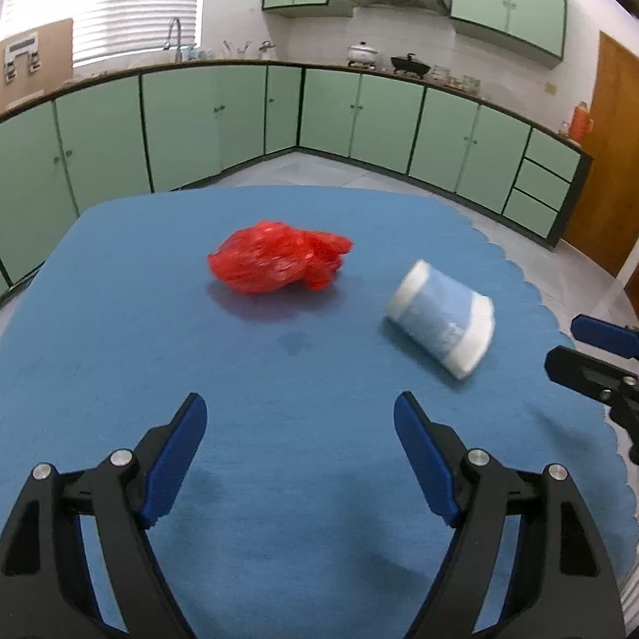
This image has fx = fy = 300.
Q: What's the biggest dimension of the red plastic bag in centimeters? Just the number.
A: 10.8
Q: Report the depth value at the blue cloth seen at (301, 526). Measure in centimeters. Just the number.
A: 12.8
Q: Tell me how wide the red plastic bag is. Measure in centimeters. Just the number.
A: 4.8
